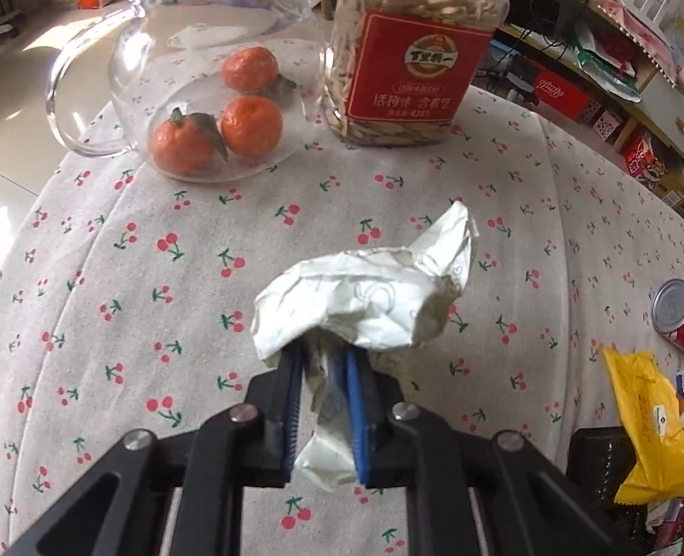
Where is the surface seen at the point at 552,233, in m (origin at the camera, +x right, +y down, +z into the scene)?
(0.154, -0.030, 0.215)

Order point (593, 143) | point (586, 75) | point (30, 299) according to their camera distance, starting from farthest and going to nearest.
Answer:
point (593, 143) > point (586, 75) > point (30, 299)

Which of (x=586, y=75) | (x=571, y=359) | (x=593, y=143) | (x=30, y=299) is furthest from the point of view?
(x=593, y=143)

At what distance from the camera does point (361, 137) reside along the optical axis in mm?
213

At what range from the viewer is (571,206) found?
9.35 inches

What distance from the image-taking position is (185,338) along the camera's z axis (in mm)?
153

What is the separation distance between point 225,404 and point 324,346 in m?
0.070

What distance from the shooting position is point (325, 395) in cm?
10.8

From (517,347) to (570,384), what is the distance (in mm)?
51

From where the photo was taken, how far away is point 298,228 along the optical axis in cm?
18.6

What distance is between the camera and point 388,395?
0.279 feet

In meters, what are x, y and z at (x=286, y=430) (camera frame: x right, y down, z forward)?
(-0.012, 0.035, 0.072)

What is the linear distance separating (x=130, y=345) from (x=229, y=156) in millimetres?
121

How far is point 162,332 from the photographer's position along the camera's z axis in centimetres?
15.1

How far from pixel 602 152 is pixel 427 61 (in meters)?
1.130

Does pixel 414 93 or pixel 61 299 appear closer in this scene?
pixel 61 299

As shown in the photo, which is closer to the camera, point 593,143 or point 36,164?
point 36,164

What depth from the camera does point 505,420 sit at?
0.527 feet

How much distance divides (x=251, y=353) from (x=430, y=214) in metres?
0.131

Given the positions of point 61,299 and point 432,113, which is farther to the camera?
point 432,113

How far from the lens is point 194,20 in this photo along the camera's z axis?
112 millimetres

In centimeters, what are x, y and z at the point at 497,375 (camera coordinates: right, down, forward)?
(8.6, 5.4, 17.0)

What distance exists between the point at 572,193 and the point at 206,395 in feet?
1.017
